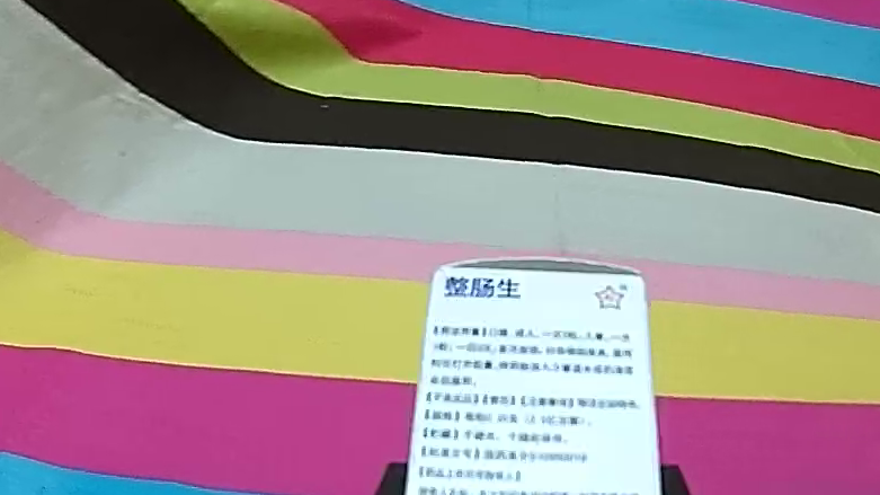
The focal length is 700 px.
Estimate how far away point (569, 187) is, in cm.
29.7
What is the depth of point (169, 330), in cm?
20.5
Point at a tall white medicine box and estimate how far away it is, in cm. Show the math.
Location: (532, 456)
Edges: (408, 455), (659, 464)
Size in the image = sqrt((659 - 408)**2 + (464 - 455)**2) = 251 px
Actual size ~ 3.8 cm
Depth = focal length * actual size / size in the image = 700 * 3.8 / 251 = 10.6 cm
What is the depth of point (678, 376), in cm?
23.1
